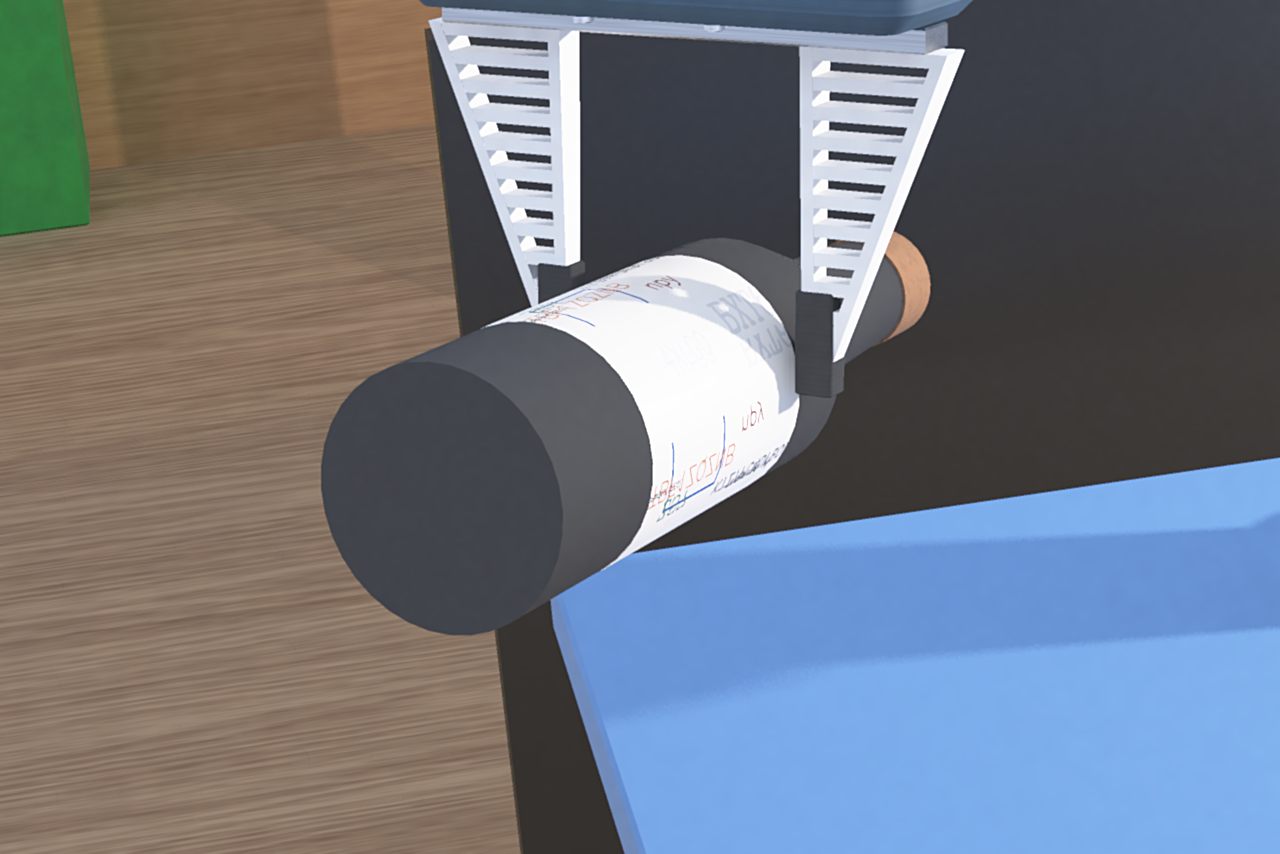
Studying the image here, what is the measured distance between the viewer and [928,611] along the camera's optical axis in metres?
1.175

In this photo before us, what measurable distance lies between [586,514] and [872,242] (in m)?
0.111

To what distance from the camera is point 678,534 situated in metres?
1.457

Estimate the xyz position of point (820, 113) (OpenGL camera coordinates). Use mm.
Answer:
(42, 72, -715)

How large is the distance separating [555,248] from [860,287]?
81 mm

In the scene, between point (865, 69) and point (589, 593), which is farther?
point (865, 69)

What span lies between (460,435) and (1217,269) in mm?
863

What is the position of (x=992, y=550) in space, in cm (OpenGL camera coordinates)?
(13.9, -4.9, -121.9)

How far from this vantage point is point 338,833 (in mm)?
2265

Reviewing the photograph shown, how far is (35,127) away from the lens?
3.569 meters

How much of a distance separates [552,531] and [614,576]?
1.920ft

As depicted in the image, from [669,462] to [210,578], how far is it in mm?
2049

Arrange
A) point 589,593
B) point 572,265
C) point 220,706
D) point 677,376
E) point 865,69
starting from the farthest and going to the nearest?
point 220,706, point 865,69, point 589,593, point 572,265, point 677,376

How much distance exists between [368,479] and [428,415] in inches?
0.88

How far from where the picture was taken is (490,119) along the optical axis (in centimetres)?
75.7

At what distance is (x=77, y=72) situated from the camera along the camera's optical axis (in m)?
3.777

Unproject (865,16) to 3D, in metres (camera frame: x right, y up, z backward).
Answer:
(0.049, 0.090, -0.680)

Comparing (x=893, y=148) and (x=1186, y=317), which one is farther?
(x=1186, y=317)

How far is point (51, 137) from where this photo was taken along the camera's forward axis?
357.6 cm

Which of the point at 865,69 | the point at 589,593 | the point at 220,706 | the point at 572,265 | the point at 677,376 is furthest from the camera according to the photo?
the point at 220,706

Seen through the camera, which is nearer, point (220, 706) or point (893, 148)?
point (893, 148)

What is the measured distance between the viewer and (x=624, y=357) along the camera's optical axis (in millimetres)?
680

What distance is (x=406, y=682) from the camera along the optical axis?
8.129 ft
